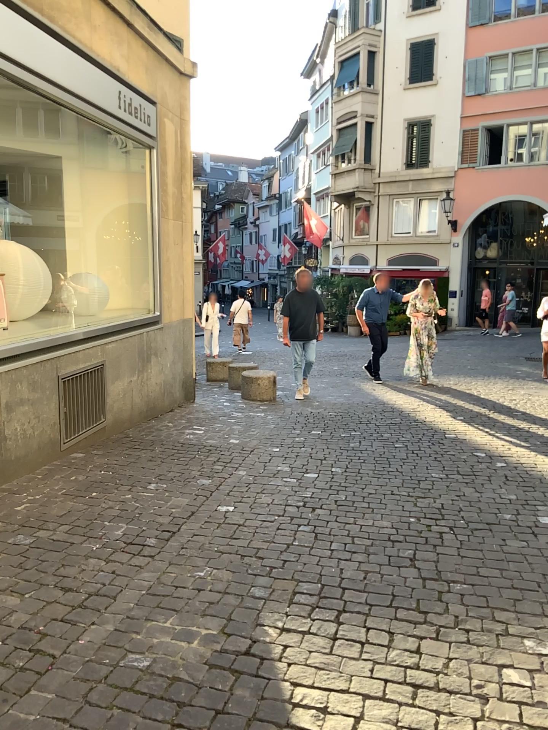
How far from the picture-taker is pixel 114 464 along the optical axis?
4543mm

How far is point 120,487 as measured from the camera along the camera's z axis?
4047 millimetres

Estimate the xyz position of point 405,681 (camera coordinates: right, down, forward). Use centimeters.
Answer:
(46, 112, 209)

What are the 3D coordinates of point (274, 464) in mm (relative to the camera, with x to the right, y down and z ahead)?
(9, 849, 4777)

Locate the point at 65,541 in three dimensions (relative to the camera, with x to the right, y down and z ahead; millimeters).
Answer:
(-1074, 959, 3148)

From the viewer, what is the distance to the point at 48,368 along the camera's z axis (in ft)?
14.4

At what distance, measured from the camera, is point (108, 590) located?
267cm

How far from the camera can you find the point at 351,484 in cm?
433

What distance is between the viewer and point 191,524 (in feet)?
11.4

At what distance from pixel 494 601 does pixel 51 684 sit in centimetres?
182

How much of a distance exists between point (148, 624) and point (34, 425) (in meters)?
2.31

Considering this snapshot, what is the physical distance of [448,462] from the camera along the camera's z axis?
495cm

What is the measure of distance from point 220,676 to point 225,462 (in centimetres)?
271

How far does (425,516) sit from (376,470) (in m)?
0.97

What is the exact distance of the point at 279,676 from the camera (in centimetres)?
212

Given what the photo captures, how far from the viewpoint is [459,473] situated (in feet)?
15.3

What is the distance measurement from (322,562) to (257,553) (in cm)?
34

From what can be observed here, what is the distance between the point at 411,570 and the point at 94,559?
1.55 meters
